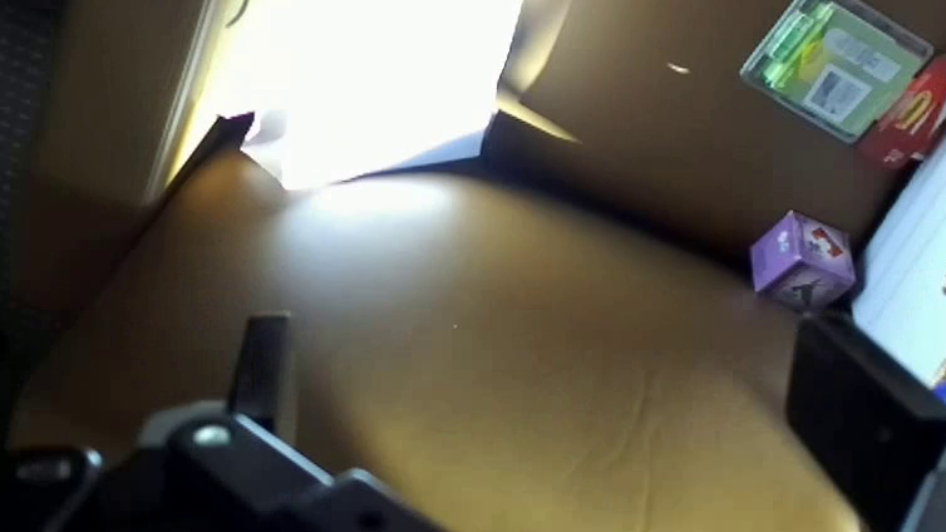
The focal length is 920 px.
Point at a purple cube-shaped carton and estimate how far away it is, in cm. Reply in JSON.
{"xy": [804, 261], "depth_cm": 82.1}
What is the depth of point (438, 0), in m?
0.721
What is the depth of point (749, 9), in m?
0.767
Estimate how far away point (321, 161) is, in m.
0.723
